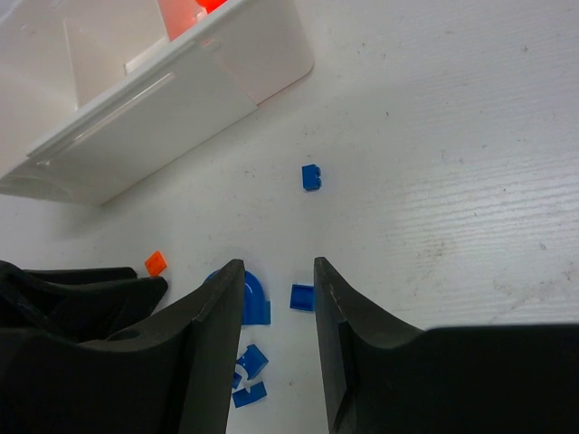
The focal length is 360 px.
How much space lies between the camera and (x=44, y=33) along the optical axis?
0.969 ft

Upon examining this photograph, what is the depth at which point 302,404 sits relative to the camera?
8.85 inches

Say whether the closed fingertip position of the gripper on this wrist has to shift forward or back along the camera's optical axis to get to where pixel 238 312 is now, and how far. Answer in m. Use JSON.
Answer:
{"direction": "back", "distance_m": 0.023}

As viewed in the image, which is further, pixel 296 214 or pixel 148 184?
pixel 148 184

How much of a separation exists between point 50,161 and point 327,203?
192mm

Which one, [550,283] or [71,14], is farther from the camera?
[71,14]

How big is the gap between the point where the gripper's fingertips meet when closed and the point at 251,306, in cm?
10.3

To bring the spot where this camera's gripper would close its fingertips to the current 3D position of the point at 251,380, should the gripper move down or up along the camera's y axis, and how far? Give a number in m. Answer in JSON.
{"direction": "down", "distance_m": 0.089}

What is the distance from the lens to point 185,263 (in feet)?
0.920

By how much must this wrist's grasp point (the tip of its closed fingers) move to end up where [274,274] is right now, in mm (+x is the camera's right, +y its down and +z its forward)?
(-6, 19, 100)

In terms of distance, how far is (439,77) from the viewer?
0.231m

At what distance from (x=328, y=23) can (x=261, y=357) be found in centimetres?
24.9

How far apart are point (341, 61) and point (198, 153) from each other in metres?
0.133

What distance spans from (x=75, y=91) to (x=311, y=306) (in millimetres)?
233

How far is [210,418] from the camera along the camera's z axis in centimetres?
8.5

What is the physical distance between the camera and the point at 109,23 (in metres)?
0.302

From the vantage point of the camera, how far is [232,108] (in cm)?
26.6

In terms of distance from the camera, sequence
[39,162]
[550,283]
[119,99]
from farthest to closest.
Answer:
1. [39,162]
2. [119,99]
3. [550,283]

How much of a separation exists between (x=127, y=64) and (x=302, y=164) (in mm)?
217

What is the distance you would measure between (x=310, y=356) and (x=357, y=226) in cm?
8.9

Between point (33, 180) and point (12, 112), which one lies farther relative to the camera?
point (12, 112)

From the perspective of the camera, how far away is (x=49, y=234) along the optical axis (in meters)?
0.350

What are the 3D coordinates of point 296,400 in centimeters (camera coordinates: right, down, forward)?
(0.3, 11.5, 22.7)

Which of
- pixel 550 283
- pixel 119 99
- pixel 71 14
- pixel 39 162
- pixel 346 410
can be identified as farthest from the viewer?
pixel 71 14

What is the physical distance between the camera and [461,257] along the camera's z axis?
0.206 metres

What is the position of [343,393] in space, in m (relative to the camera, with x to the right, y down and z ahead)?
(0.009, 0.031, 0.063)

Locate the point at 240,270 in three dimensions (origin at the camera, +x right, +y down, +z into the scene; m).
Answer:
(-0.019, 0.019, 0.134)
